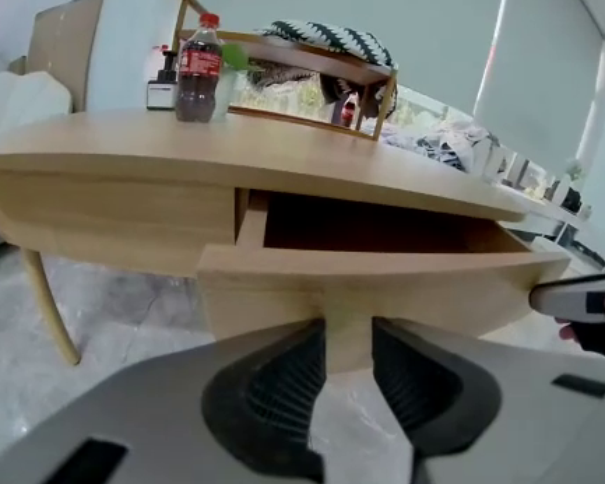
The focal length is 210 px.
<question>What is the depth value of the black-and-white striped cloth at (337,41)?</question>
<answer>40.2 centimeters.</answer>
<question>Need to know if the point at (527,77) is further from the camera than the dark cola bottle at (197,70). (yes/no)</question>
<answer>Yes.</answer>
<question>What depth does the camera see the point at (168,221) at?</question>
<answer>18.2 centimeters.</answer>
